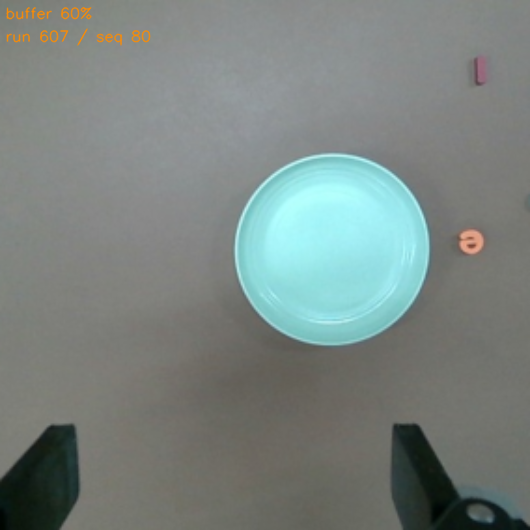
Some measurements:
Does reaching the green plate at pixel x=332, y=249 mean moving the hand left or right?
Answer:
Right
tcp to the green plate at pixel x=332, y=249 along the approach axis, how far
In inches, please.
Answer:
~15.8 in
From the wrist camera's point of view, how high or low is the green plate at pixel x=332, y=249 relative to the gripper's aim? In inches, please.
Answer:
Up: 0.4 in
